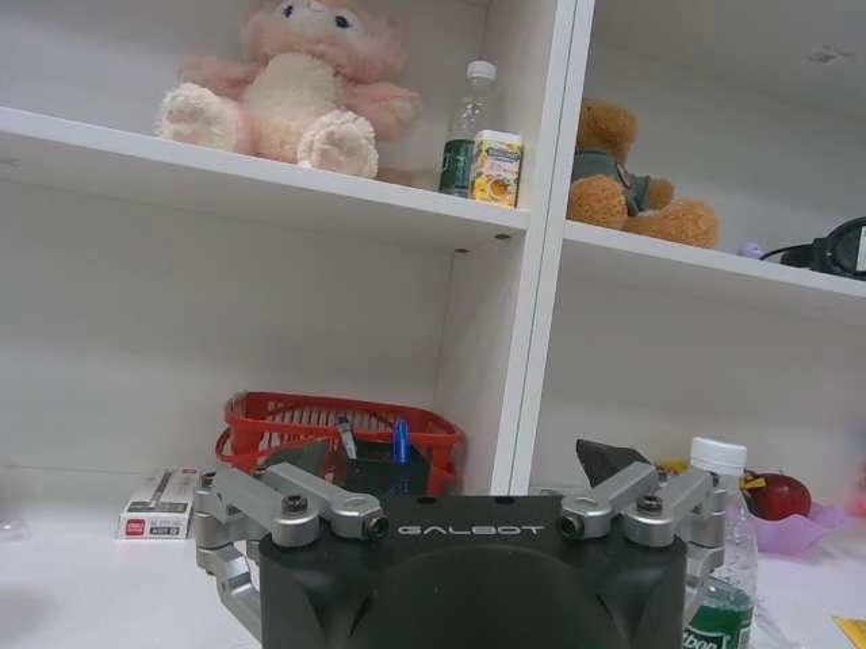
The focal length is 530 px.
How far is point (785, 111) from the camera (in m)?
0.85
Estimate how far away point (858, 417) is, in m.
0.91
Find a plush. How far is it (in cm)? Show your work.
Position in the image: (307, 102)
Edge pixels: (196, 56), (418, 101)
Size in pixels = sqrt((418 - 196)**2 + (101 - 56)**2) = 227 px
Real size ~ 23.6 cm
Distance from the camera = focal length * real size / size in pixels = 530 * 23.6 / 227 = 55.1 cm
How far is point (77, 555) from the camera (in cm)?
43.3
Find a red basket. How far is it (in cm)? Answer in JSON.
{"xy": [268, 422], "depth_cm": 49.7}
